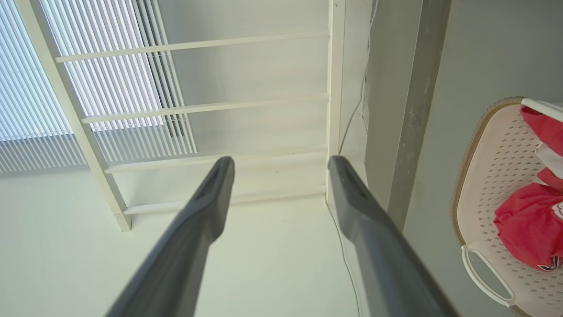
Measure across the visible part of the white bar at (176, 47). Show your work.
Real size ≈ 82.5 cm
Opposite edges: (55, 59), (329, 32)
Apparent size = √((329 - 55)² + (59 - 32)²) = 275 px
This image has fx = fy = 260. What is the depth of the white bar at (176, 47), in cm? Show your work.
Depth = focal length · real size / apparent size = 260 · 82.5 / 275 = 78.0 cm
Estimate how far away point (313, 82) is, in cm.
107.5
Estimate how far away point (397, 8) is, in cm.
70.8
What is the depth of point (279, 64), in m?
1.034
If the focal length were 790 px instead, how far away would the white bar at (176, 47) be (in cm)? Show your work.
Depth = focal length · real size / apparent size = 790 · 82.5 / 275 = 237.0 cm
